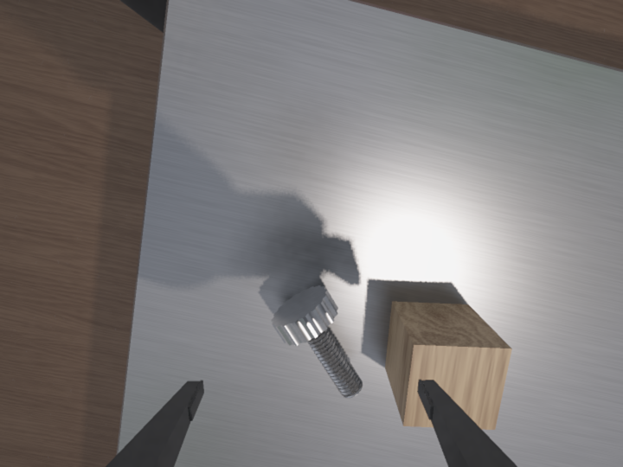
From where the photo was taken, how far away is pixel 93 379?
3.298 ft

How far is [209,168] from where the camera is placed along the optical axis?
0.201 m

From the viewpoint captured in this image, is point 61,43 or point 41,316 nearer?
point 61,43

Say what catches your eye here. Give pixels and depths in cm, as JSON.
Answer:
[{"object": "block", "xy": [446, 359], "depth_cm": 17.4}, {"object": "bolt", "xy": [307, 324], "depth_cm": 18.4}]

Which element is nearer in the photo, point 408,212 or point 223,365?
point 408,212

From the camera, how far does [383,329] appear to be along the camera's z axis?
0.226 m

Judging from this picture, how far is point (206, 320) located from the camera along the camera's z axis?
0.741ft

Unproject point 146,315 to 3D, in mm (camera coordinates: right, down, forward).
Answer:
(-109, 54, 225)

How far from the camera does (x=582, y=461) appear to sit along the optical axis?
25.1cm

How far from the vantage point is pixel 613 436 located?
0.805 ft

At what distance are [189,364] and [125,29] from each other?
84.5 cm

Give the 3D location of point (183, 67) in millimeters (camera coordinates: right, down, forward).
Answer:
(-71, -92, 188)

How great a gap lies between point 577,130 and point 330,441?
25.8 centimetres

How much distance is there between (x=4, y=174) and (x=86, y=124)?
25.9 centimetres

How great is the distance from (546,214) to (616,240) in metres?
0.049

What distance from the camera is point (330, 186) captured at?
0.666ft

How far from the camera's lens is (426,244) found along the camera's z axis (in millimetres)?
211

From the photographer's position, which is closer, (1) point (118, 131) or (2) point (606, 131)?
(2) point (606, 131)
